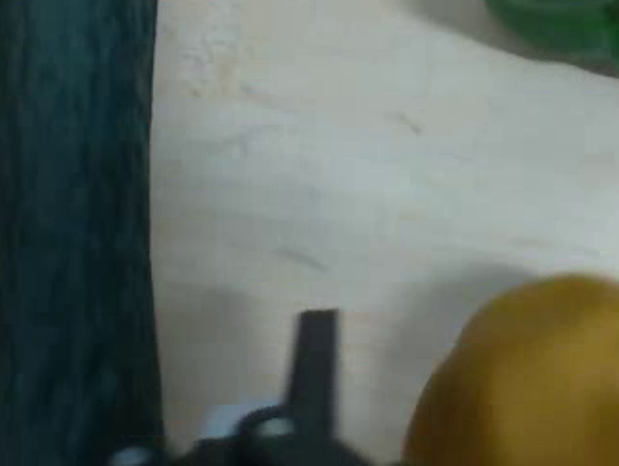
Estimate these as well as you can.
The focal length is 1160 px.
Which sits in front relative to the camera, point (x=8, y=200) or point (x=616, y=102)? It's point (x=8, y=200).
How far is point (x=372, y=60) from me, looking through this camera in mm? Estimated at 239 millimetres.
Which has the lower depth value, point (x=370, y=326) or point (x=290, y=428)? Point (x=290, y=428), I think.
